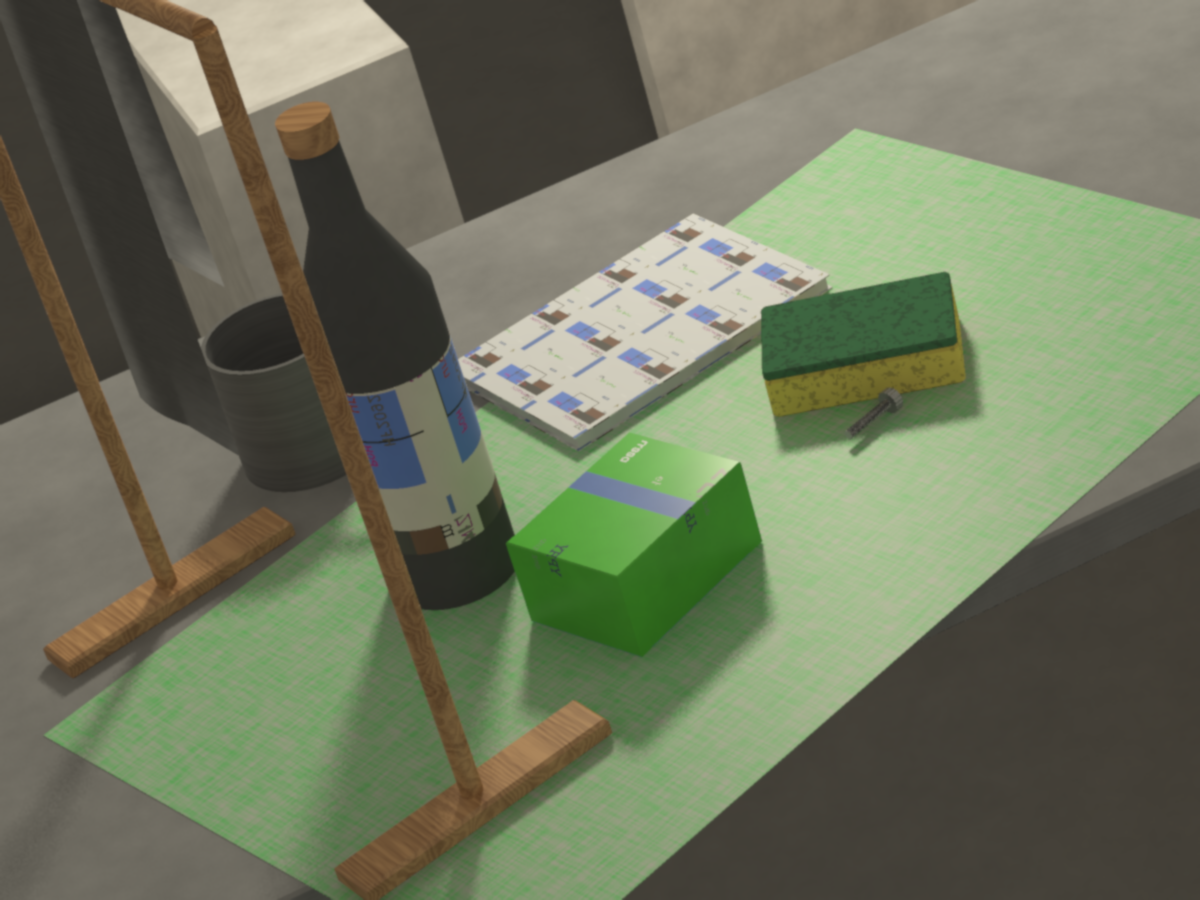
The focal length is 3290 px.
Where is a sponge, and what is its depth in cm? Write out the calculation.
Pixel: (861, 344)
Edges: (762, 363), (959, 325)
Size in the image = √((959 - 762)² + (363 - 325)²) = 201 px
Real size ≈ 11.6 cm
Depth = focal length × real size / size in the image = 3290 × 11.6 / 201 = 189.9 cm
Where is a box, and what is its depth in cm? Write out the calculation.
Pixel: (635, 543)
Edges: (547, 625), (725, 458)
Size in the image = √((725 - 547)² + (625 - 458)²) = 244 px
Real size ≈ 13.4 cm
Depth = focal length × real size / size in the image = 3290 × 13.4 / 244 = 180.7 cm
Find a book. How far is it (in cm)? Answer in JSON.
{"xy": [636, 330], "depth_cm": 202.3}
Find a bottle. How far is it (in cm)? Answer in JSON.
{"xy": [398, 377], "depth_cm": 176.4}
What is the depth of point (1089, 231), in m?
2.007
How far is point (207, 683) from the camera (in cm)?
184.8
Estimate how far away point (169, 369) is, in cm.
168.1
